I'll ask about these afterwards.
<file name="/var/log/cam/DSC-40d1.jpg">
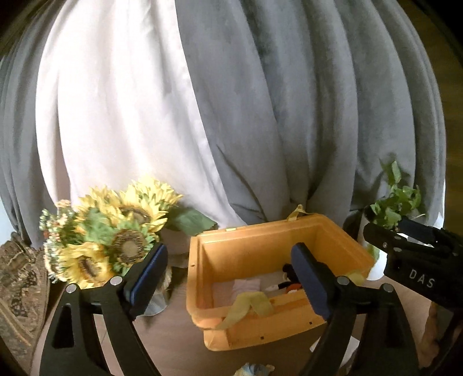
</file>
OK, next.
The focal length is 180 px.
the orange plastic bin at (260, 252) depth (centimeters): 35.6
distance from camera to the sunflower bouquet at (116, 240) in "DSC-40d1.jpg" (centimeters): 18.1
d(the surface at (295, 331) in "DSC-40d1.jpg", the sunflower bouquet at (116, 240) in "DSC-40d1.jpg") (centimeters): 31.7
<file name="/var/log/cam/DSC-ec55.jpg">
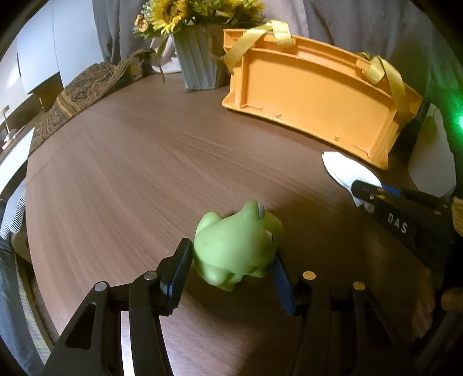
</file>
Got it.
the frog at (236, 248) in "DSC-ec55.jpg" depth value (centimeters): 8.9
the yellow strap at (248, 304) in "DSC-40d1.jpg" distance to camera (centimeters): 17.4
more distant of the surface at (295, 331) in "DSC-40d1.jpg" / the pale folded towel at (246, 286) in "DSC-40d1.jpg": pale folded towel at (246, 286) in "DSC-40d1.jpg"
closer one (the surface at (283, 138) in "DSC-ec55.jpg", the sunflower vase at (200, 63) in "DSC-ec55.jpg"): surface at (283, 138) in "DSC-ec55.jpg"
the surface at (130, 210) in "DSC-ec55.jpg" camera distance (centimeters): 15.3
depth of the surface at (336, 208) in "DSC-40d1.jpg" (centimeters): 36.3
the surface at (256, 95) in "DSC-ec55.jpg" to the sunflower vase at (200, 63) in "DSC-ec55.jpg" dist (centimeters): 17.4
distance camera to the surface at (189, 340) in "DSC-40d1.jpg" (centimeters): 24.3
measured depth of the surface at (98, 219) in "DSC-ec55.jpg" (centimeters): 14.4
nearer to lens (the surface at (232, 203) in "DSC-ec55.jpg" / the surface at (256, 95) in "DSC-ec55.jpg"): surface at (232, 203) in "DSC-ec55.jpg"
